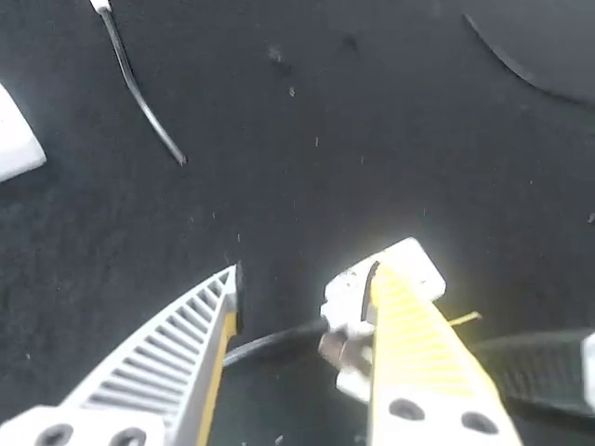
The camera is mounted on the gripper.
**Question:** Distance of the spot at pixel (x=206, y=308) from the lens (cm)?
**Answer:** 10.7

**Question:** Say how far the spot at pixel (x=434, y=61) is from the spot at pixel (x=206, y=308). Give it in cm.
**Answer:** 27.0

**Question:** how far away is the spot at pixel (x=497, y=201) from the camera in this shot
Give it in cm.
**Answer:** 25.0

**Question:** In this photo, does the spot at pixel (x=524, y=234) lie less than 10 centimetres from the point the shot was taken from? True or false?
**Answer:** False

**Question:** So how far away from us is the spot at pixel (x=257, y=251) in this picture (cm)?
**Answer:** 20.8

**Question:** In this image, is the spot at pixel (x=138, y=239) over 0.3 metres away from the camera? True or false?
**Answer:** False

